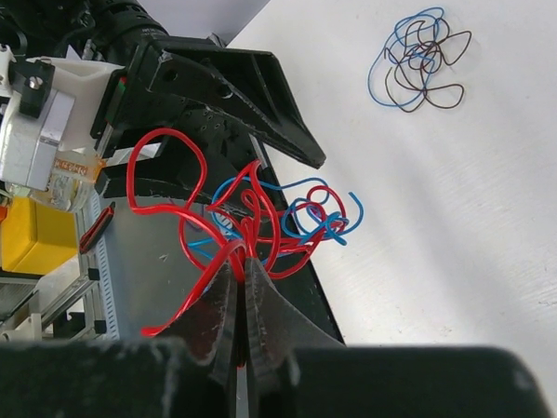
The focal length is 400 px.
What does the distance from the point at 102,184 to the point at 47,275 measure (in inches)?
107.58

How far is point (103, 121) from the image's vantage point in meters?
0.226

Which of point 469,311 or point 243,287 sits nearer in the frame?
point 243,287

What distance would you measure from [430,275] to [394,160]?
0.145 m

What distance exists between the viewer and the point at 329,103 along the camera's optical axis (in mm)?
588

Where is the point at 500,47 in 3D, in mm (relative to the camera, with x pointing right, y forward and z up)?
(243, 462, 177)

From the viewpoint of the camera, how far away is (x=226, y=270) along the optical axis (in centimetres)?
12.6

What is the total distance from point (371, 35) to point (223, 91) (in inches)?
16.43

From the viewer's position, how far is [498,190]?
1.421ft

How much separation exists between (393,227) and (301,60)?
0.310 m

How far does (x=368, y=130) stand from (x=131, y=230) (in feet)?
1.784

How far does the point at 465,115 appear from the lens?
1.540ft

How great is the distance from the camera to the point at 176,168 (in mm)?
274

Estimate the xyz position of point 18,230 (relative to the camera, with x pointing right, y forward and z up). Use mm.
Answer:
(-1601, 2331, -130)

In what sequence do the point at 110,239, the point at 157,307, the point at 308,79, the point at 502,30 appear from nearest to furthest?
the point at 502,30 < the point at 308,79 < the point at 157,307 < the point at 110,239

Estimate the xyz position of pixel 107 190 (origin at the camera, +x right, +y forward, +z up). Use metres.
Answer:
(-0.108, 0.245, 0.012)

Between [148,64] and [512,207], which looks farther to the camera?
[512,207]

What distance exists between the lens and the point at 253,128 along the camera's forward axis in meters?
0.240

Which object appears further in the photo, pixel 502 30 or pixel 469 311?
pixel 502 30

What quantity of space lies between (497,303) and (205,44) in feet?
1.209

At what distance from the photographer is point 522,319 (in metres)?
0.397

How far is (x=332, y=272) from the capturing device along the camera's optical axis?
1.736 ft

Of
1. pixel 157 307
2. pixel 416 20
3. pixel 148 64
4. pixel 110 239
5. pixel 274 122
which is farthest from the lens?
pixel 110 239
